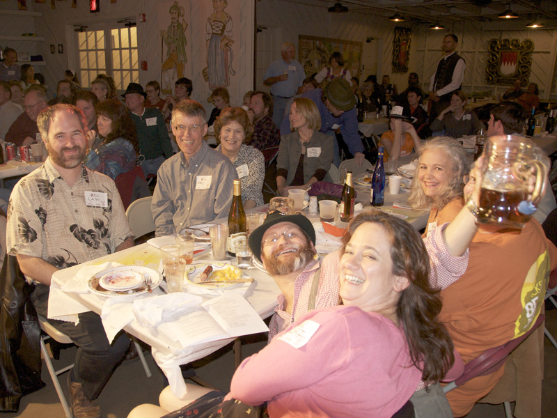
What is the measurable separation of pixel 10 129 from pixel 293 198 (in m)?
3.92

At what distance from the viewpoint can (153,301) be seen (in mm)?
1549

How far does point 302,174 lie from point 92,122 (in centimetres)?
220

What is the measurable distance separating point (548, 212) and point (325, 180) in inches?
72.1

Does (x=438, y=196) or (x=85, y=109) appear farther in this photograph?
(x=85, y=109)

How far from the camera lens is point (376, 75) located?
1332cm

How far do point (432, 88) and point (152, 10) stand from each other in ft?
19.4

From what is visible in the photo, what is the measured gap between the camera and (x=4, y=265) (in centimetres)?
203

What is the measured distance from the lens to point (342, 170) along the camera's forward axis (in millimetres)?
3641

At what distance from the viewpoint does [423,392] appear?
3.97 feet

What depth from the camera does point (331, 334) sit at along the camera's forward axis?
1028 millimetres

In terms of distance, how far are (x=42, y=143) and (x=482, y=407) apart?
4.53 m

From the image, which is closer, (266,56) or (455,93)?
(455,93)

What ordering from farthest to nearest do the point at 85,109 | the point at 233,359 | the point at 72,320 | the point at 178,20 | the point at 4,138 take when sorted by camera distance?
the point at 178,20, the point at 4,138, the point at 85,109, the point at 233,359, the point at 72,320

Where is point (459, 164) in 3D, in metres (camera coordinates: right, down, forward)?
(1.04, -0.25, 2.42)

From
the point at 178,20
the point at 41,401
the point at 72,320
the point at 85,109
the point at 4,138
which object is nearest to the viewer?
the point at 72,320

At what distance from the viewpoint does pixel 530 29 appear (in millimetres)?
12961

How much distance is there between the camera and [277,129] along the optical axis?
5.07 metres

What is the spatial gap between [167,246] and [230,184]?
3.31ft

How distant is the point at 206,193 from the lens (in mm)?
2826

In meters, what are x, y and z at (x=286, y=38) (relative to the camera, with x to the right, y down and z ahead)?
(0.19, -3.99, 9.91)

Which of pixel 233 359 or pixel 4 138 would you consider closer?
pixel 233 359

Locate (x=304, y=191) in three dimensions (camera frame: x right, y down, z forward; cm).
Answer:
(18, -12, 284)
